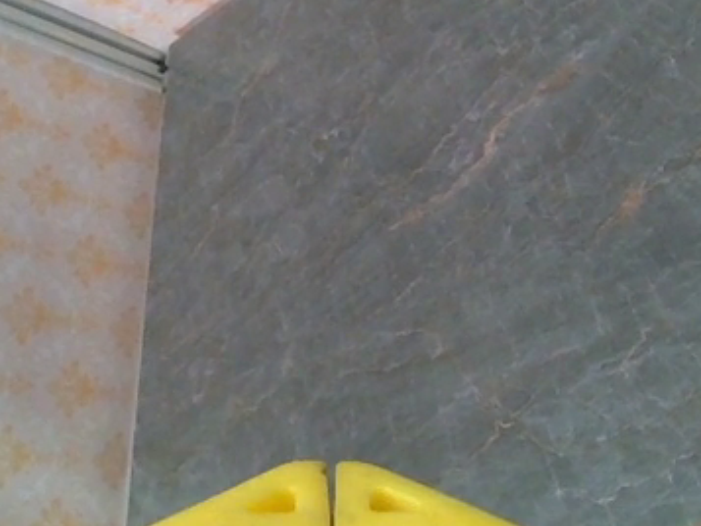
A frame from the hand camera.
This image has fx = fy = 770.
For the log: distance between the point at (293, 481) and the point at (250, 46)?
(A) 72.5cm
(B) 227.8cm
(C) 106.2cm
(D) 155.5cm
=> A
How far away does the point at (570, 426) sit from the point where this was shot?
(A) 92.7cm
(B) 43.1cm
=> B
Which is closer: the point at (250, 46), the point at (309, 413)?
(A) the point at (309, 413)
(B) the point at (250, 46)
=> A
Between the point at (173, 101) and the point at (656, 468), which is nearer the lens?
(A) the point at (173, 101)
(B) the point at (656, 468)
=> B
